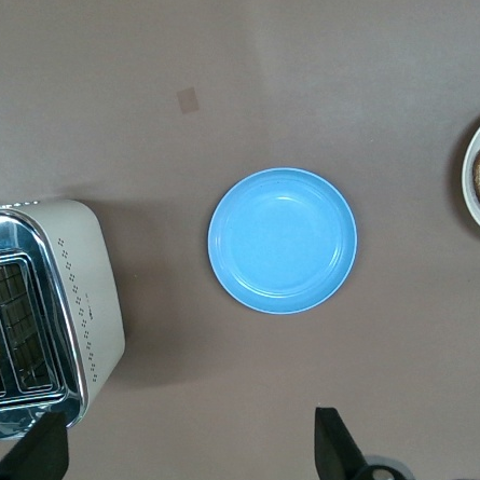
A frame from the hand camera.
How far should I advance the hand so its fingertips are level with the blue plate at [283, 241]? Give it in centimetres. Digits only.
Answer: 41.9
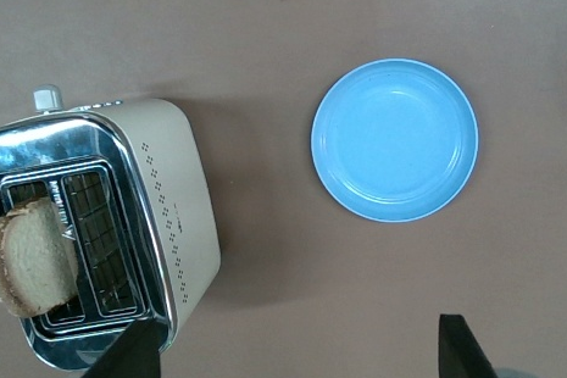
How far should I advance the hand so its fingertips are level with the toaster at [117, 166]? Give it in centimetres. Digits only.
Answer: 25.7
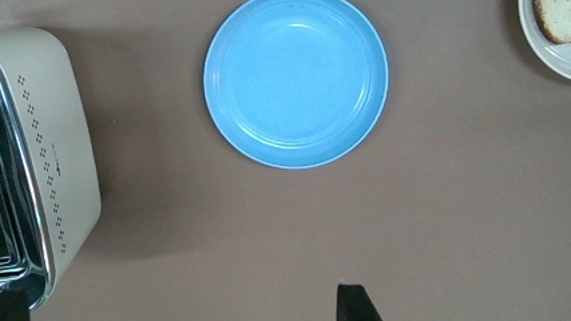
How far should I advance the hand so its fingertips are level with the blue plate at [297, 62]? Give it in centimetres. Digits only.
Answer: 41.7
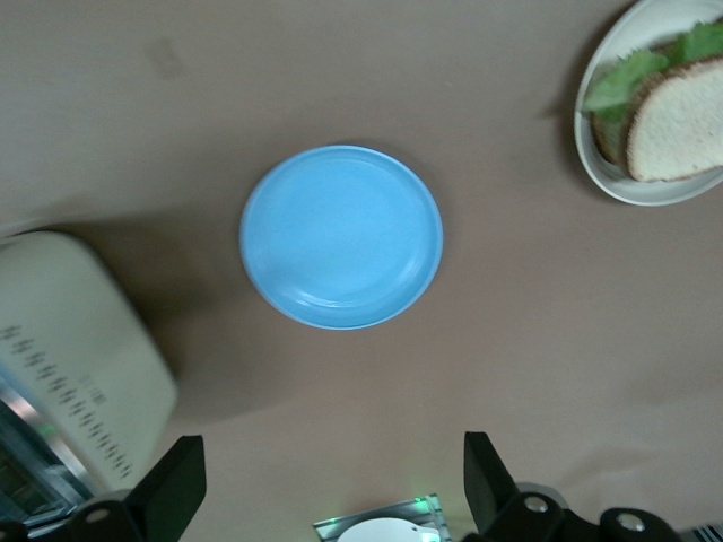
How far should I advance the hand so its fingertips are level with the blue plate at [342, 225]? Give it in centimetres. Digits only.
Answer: 29.5
